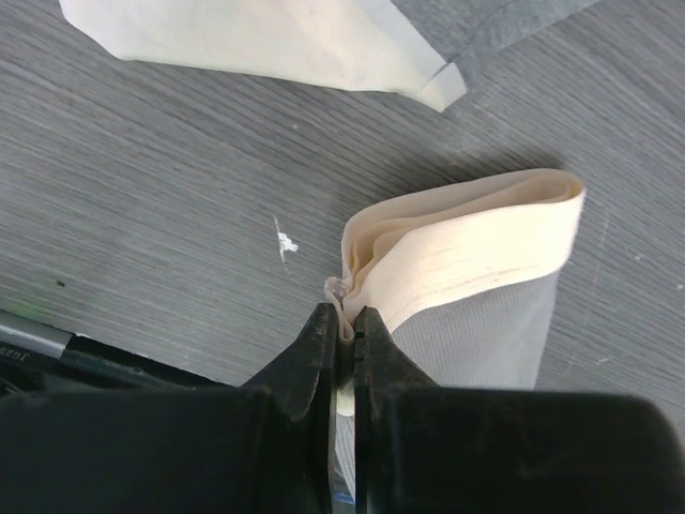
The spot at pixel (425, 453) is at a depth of 0.031 m.
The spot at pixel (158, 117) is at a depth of 0.173 m.
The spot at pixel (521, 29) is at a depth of 0.158 m.
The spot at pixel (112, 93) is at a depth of 0.167 m.
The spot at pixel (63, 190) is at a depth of 0.188 m.
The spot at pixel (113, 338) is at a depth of 0.235 m.
